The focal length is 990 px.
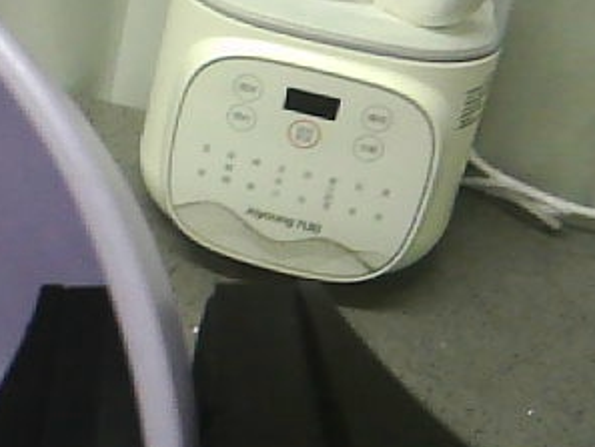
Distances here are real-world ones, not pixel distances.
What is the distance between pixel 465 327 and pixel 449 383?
0.056 meters

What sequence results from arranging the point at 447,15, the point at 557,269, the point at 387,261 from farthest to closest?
the point at 557,269 → the point at 387,261 → the point at 447,15

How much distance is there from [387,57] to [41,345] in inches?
17.99

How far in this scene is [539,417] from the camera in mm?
583

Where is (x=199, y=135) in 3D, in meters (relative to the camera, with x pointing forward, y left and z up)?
(0.568, 0.056, 0.050)

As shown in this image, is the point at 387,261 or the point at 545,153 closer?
the point at 387,261

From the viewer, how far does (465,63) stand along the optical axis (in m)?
0.555

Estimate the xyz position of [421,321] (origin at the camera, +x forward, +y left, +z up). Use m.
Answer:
(0.628, -0.073, -0.058)

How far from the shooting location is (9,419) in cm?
8.9

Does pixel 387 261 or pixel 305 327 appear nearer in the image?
pixel 305 327

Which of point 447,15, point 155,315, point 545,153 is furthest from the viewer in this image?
point 545,153

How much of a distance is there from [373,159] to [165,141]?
0.401 feet

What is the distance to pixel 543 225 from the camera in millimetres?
751

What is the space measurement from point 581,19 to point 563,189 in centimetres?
13.2

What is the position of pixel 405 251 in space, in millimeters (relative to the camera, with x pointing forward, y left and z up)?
(591, -61, -15)

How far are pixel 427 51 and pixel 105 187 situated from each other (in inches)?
18.54

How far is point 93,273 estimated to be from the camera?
130 millimetres

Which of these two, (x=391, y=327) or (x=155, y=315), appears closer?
(x=155, y=315)

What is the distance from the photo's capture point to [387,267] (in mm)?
596

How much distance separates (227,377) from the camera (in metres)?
0.101

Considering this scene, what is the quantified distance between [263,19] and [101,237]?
0.462m

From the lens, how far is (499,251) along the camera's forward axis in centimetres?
71.0

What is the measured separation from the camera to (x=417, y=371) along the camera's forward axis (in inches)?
23.21
